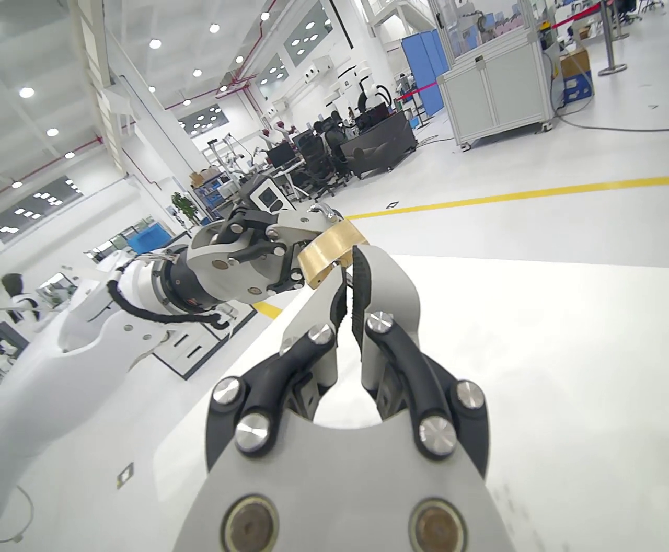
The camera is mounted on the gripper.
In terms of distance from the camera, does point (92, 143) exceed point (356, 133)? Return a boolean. true
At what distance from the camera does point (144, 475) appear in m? 1.39
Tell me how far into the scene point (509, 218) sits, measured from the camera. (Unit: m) 1.50
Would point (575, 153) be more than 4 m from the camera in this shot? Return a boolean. false
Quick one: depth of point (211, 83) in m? 5.61
